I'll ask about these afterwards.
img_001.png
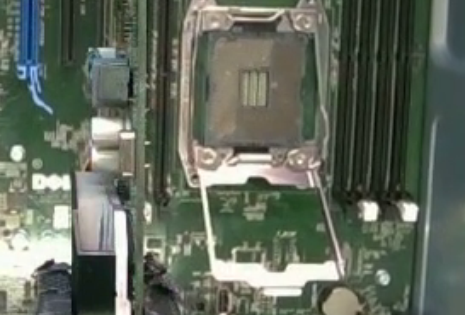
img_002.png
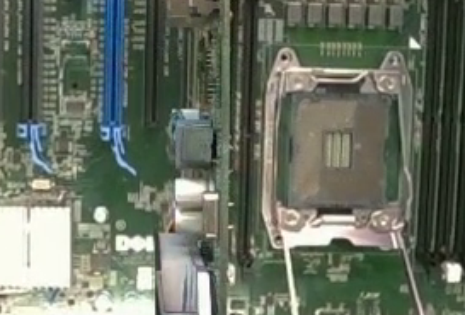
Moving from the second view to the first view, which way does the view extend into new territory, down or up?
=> down
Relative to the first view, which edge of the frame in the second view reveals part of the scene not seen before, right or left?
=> left
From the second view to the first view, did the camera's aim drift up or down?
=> down
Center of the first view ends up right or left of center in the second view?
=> right
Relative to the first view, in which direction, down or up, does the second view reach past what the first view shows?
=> up
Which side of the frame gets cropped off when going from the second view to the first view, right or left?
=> left
